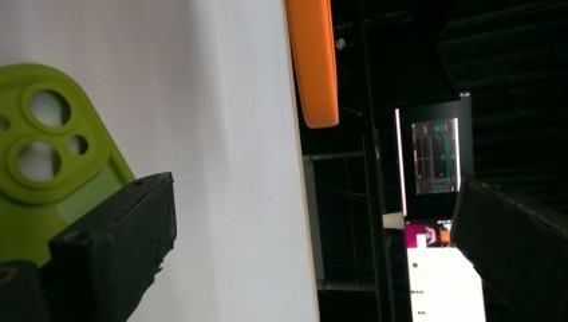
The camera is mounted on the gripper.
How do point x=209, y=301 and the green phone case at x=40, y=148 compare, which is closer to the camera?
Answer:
The green phone case at x=40, y=148
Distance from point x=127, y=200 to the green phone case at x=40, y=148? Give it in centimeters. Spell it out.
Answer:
Five centimetres
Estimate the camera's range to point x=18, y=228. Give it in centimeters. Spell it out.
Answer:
Nine centimetres
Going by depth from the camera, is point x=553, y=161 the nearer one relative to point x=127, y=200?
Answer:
No
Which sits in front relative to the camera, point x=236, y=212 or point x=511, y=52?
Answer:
Point x=236, y=212
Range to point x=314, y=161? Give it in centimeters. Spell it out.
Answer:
One hundred seventy-four centimetres
